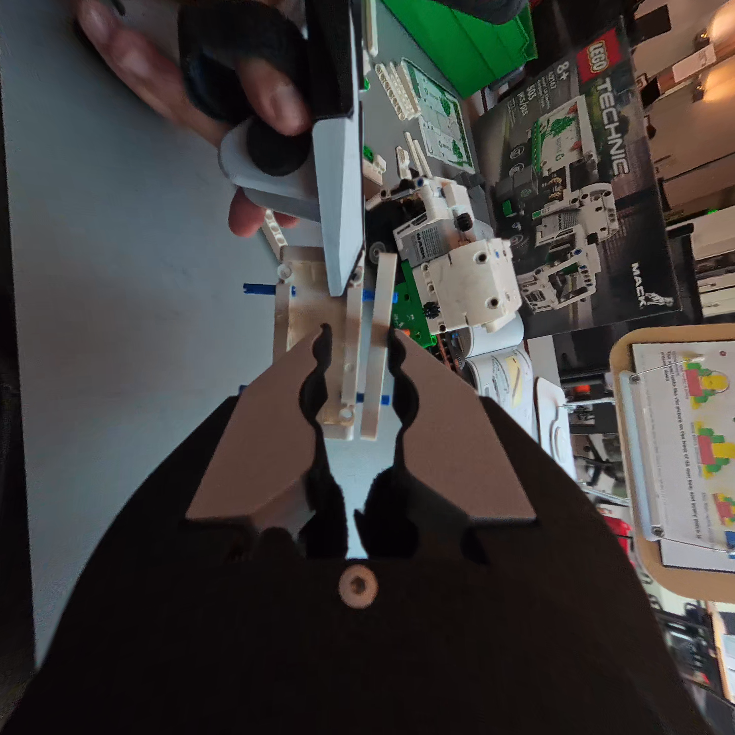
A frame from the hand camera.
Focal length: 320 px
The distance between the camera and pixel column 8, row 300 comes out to twelve centimetres.
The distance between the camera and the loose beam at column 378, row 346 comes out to fifteen centimetres.
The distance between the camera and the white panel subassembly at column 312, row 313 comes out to fifteen centimetres.
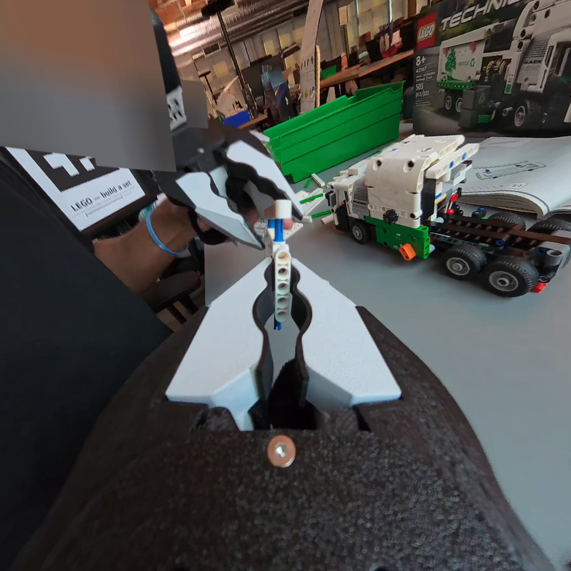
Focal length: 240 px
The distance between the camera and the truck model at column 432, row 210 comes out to twenty-one centimetres.
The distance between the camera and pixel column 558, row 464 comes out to eleven centimetres.
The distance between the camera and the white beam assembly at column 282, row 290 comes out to twelve centimetres.
